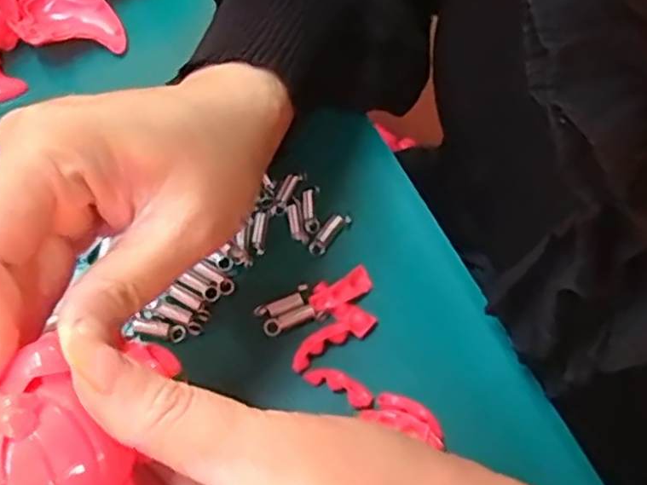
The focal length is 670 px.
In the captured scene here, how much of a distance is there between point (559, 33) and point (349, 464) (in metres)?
0.129

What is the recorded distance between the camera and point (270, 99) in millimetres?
249

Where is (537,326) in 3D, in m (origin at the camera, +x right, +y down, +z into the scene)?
(0.082, 0.032, 0.259)

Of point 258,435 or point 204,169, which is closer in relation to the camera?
point 258,435

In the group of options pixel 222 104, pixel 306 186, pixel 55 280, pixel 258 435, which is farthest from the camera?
pixel 306 186

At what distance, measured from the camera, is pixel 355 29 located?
31.1cm

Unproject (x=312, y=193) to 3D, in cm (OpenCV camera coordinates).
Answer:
(-0.5, -2.4, 32.8)

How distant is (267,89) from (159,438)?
13.6 centimetres

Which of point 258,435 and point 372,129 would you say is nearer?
point 258,435

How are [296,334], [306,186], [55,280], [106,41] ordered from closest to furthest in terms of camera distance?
[55,280] → [296,334] → [306,186] → [106,41]

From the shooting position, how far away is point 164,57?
1.713 ft

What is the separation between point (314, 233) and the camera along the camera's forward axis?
1.042 ft

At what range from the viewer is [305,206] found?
1.064ft

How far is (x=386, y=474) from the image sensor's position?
169 mm

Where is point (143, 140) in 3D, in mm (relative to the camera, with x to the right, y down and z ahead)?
(-54, -31, 203)

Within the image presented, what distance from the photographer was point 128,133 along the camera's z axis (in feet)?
0.662

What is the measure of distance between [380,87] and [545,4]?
146 millimetres

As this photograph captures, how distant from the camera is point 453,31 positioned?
0.308 meters

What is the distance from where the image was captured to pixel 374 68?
0.322 metres

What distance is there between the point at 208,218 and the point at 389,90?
0.152 m

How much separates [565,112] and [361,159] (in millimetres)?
153

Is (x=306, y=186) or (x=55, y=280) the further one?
(x=306, y=186)

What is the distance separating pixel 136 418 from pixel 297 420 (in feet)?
0.132
